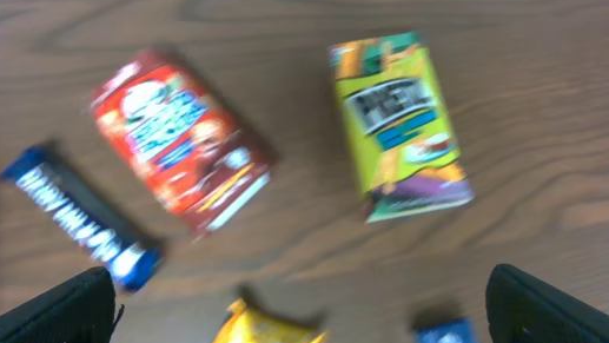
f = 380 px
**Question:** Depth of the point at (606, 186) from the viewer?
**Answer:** Roughly 32.0 cm.

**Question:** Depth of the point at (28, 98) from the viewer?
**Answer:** Roughly 32.9 cm.

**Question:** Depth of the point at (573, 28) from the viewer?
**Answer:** Roughly 35.9 cm.

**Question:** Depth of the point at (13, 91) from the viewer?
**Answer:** Roughly 33.0 cm.

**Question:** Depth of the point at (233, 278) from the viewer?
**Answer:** Roughly 29.4 cm.

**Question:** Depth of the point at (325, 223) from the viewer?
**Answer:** Roughly 30.6 cm.

